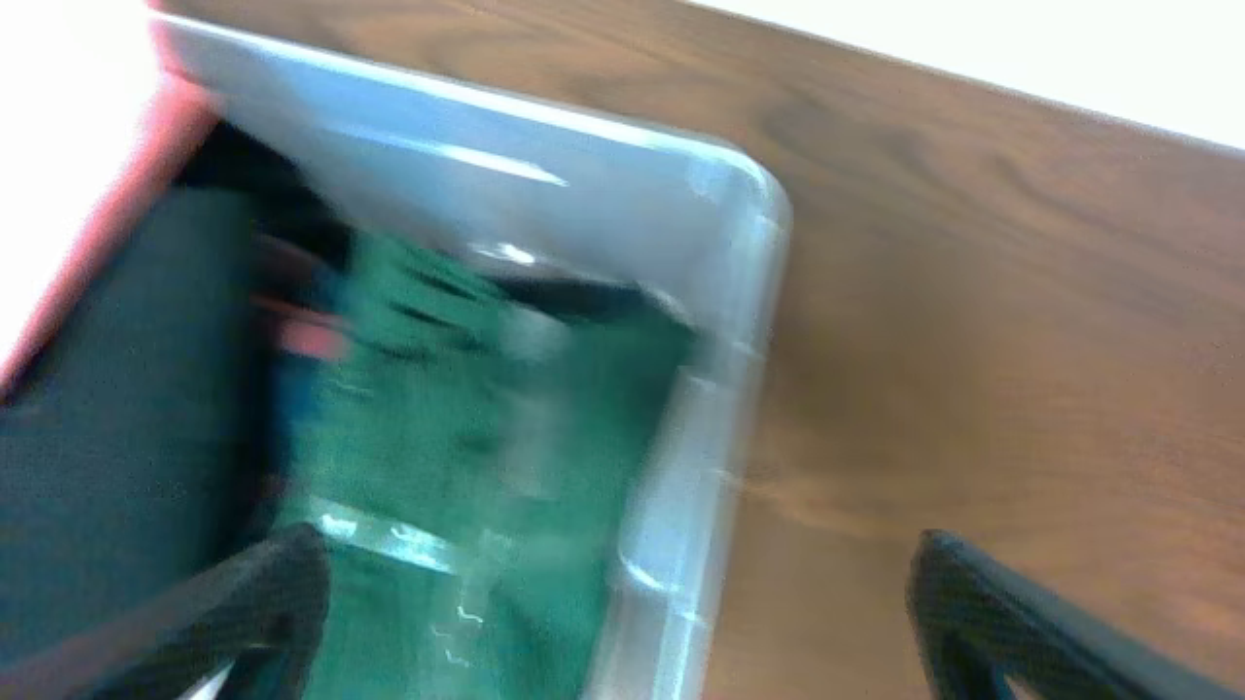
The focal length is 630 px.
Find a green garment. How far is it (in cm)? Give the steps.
Pixel: (477, 434)
Edges: (299, 444), (614, 543)
Span in the image = √((614 − 299)² + (543 − 444)²) = 330 px
Actual span ≈ 11.8 cm
Depth = focal length × actual span / span in the image = 630 × 11.8 / 330 = 22.5 cm
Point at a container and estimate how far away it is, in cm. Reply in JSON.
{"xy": [537, 185], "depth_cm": 32.2}
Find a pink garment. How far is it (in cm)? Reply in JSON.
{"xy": [109, 119], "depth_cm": 23.0}
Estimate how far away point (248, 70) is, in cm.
28.6
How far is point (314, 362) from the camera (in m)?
0.242
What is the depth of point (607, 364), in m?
0.223
